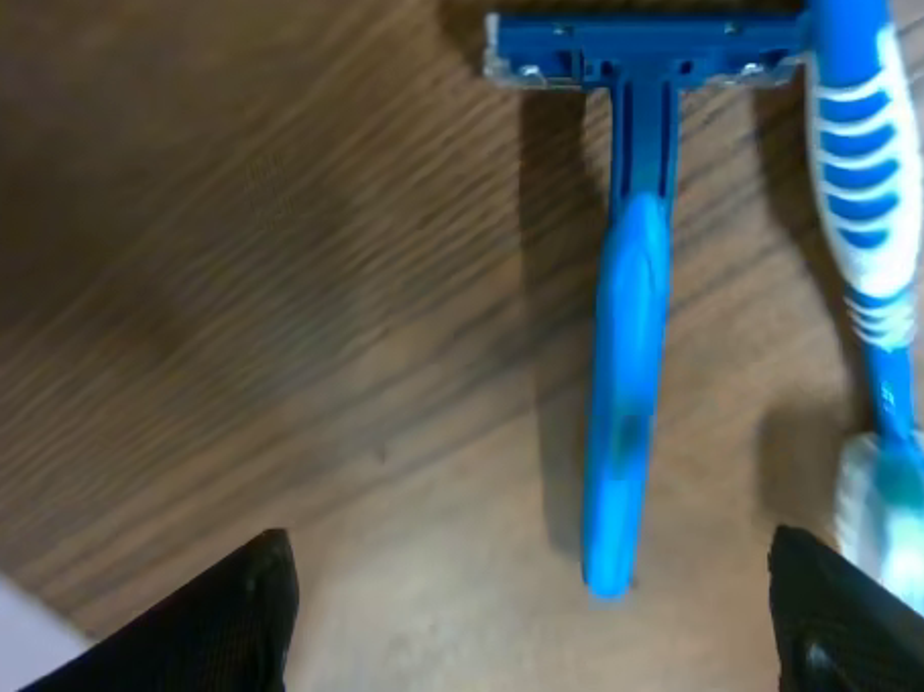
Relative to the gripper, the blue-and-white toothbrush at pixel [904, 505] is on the right.
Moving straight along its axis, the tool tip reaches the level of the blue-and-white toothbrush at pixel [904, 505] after twenty-two millimetres.
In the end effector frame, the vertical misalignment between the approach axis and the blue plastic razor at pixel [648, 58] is sixty-six millimetres up.
